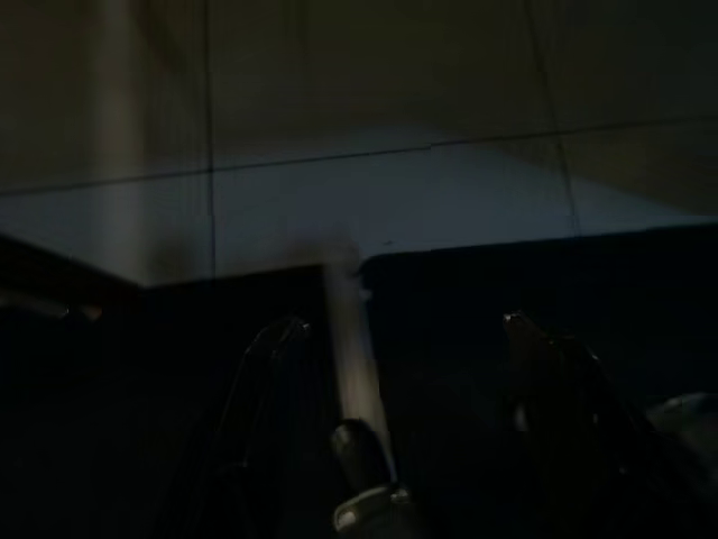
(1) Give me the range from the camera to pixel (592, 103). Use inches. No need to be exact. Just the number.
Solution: 33
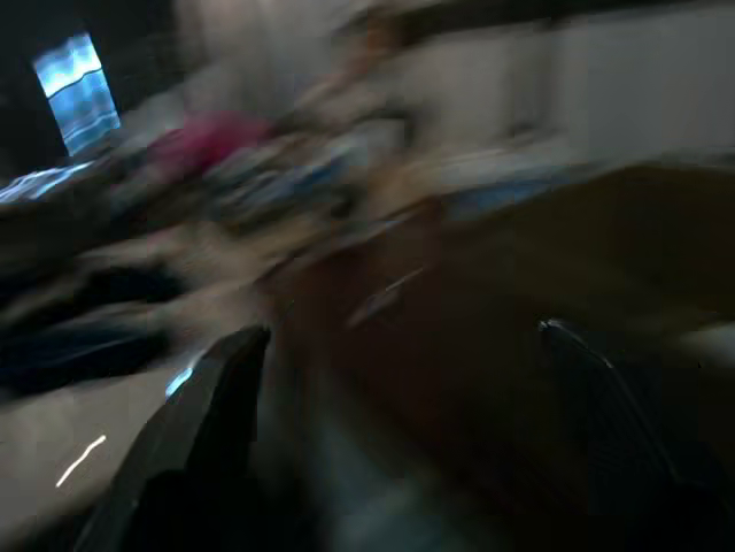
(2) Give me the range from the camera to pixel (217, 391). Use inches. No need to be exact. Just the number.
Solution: 3
